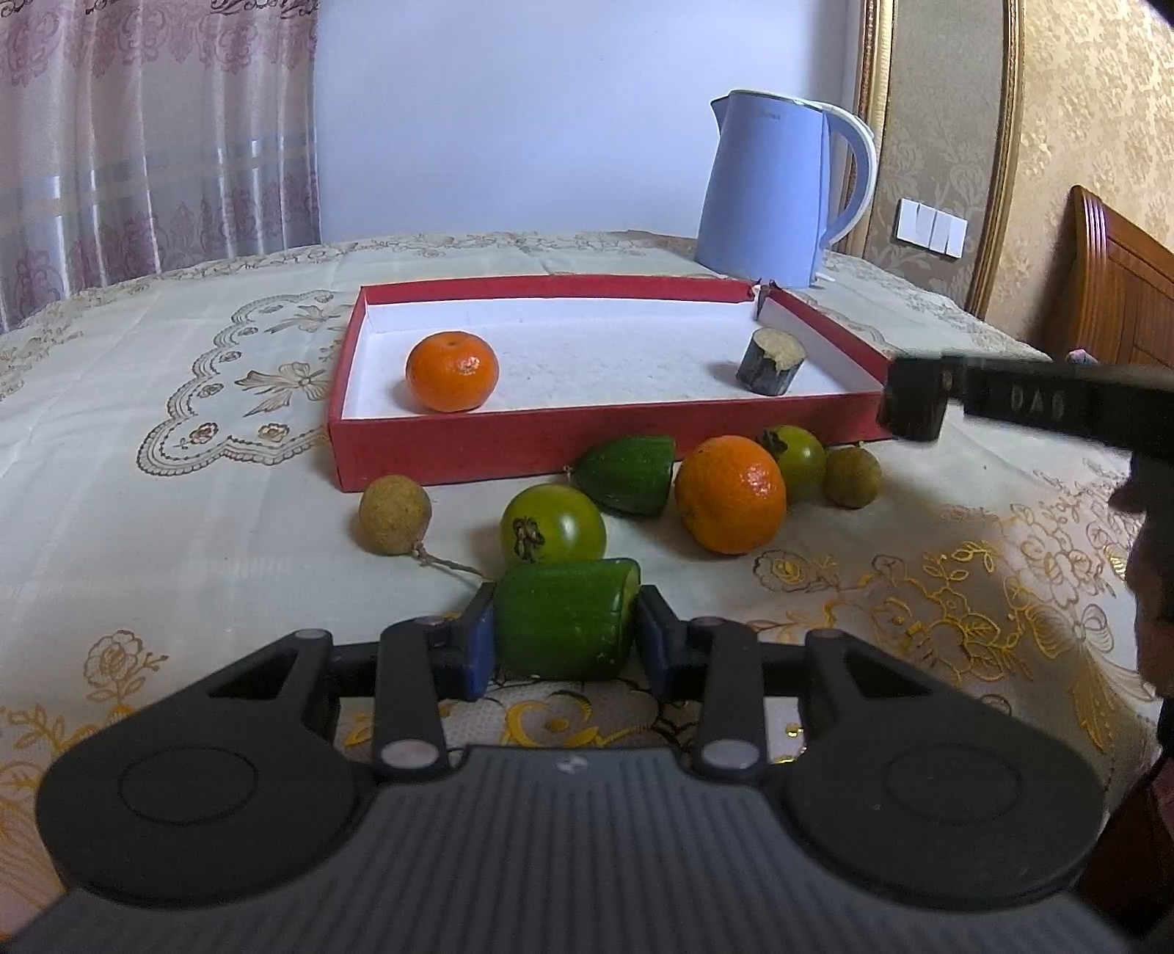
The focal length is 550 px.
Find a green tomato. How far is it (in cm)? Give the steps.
Location: (552, 522)
Edge pixels: (500, 529), (602, 518)
Apparent size = sqrt((602 - 500)^2 + (529 - 518)^2) = 103 px
Actual size ≈ 3.3 cm
Depth = focal length * actual size / apparent size = 550 * 3.3 / 103 = 17.6 cm
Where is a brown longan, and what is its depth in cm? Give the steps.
Location: (395, 514)
Edge pixels: (382, 555), (404, 476)
Apparent size = sqrt((404 - 382)^2 + (555 - 476)^2) = 82 px
Actual size ≈ 2.8 cm
Depth = focal length * actual size / apparent size = 550 * 2.8 / 82 = 18.8 cm
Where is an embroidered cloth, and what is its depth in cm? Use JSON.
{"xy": [184, 478], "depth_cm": 21.0}
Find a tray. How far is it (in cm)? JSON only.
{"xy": [514, 448], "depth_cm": 21.8}
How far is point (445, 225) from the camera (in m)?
1.196
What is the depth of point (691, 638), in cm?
10.4
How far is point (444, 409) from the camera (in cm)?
25.8
